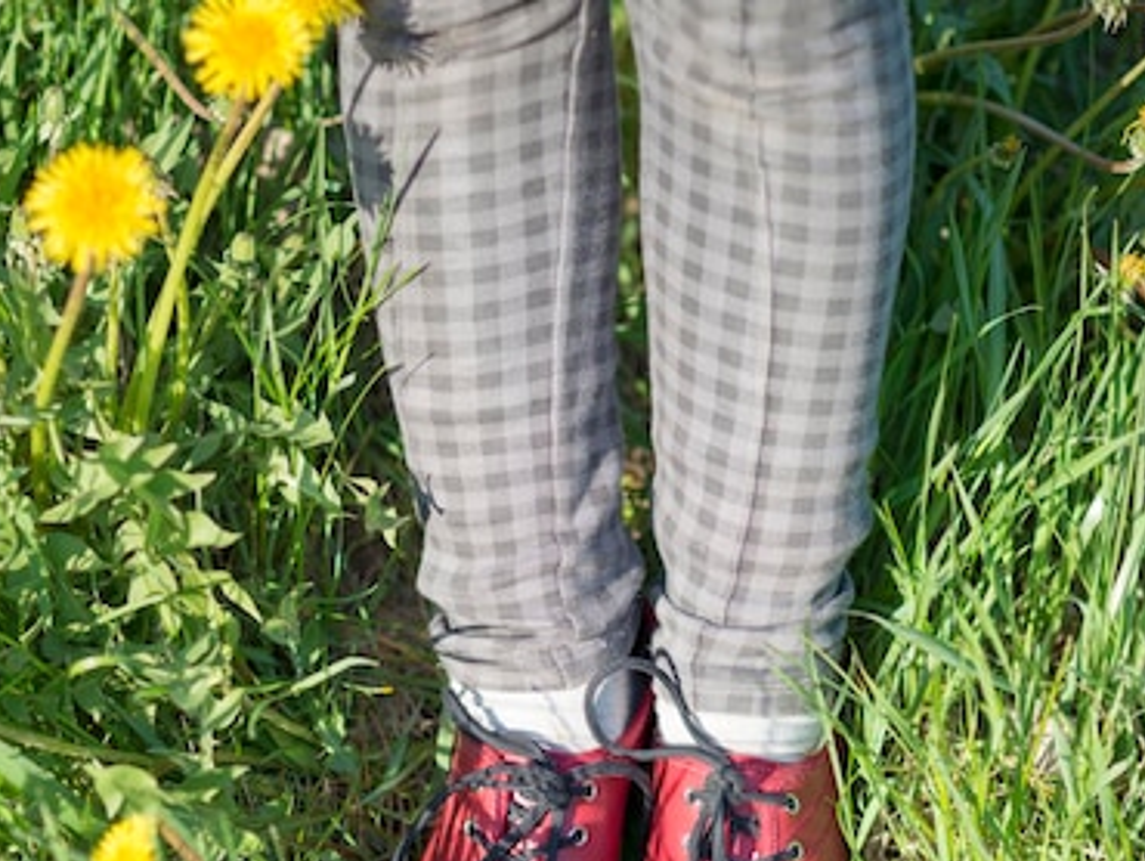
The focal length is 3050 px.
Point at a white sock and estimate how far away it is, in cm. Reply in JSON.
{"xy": [552, 713], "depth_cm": 125.0}
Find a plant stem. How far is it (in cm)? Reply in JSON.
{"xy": [187, 246], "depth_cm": 114.3}
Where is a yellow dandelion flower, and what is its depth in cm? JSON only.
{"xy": [94, 205], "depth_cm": 107.2}
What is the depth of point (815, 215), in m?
1.099
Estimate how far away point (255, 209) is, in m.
1.387
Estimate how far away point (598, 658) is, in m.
1.238
